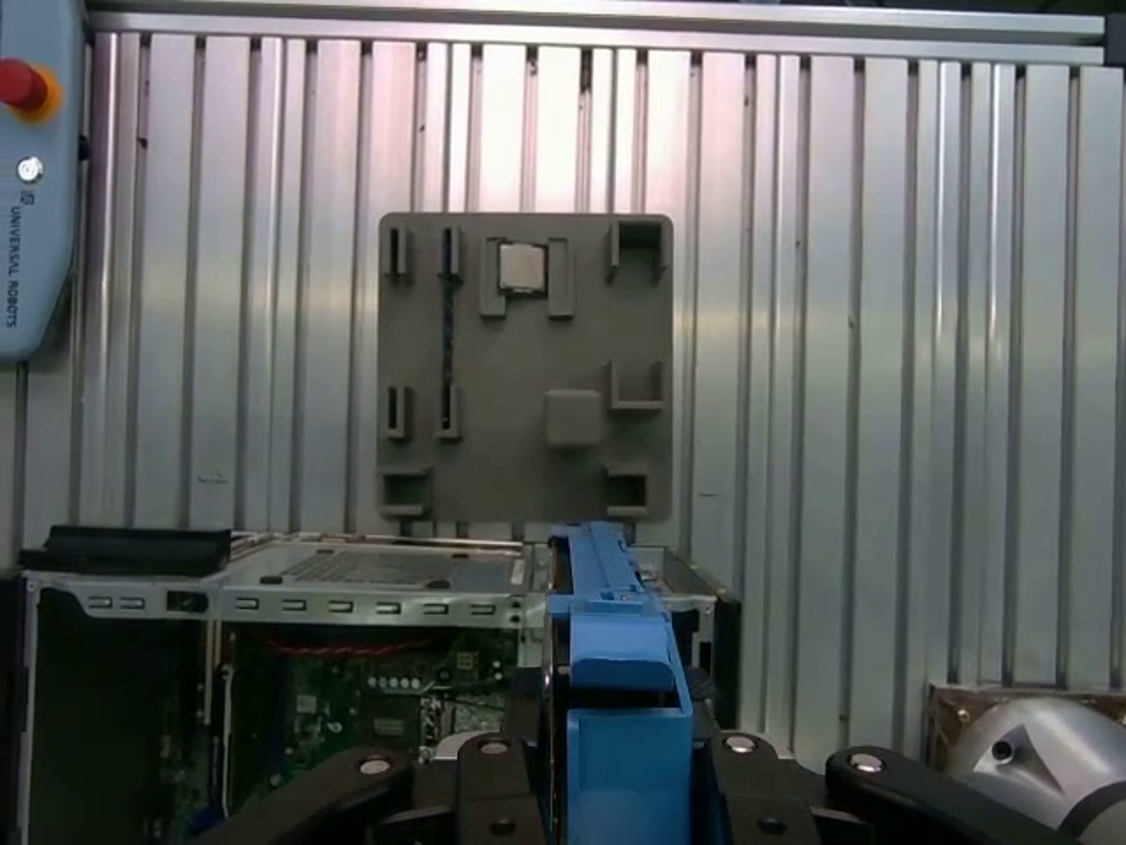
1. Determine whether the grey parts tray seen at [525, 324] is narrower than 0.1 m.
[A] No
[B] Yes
[A]
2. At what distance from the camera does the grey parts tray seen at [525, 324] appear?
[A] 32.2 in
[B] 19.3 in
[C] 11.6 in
[B]
